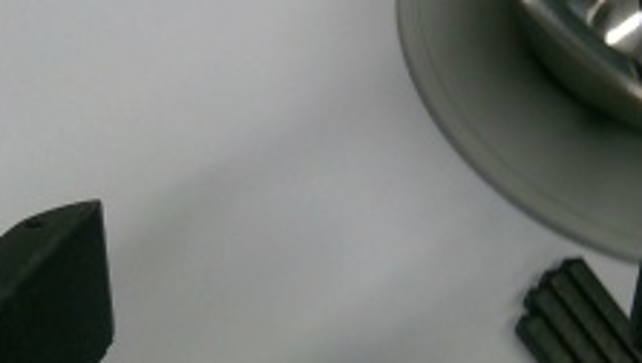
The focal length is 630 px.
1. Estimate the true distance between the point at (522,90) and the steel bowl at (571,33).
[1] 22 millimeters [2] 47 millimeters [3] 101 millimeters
[2]
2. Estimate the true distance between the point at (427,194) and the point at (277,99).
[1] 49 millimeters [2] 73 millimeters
[1]
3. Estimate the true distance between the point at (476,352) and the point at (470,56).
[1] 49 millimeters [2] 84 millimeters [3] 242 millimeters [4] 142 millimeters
[2]
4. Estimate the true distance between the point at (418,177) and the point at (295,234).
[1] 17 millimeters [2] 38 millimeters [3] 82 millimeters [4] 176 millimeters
[2]
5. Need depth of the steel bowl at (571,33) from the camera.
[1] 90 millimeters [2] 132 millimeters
[2]
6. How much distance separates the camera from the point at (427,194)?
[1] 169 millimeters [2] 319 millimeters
[1]
